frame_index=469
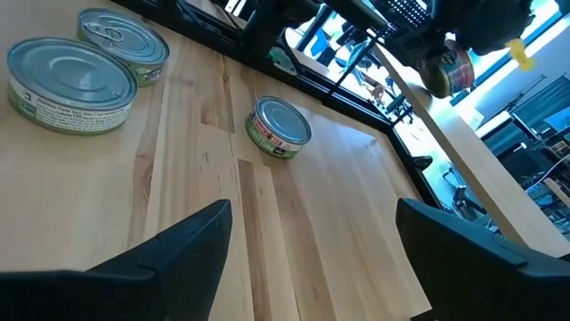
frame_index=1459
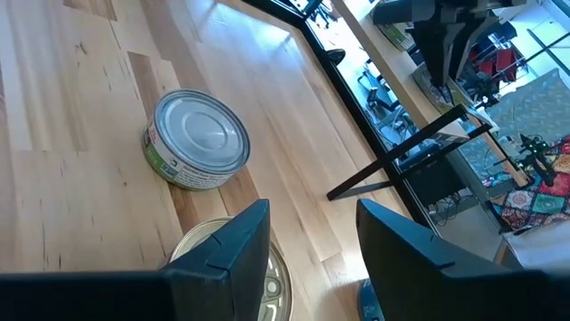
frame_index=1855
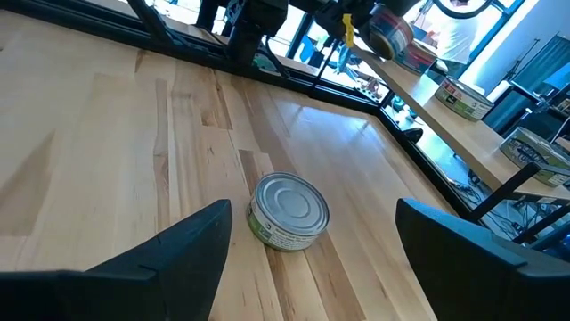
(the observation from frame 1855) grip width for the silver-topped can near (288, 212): 8.0 centimetres.
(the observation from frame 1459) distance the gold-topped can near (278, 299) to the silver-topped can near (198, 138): 13.5 centimetres.
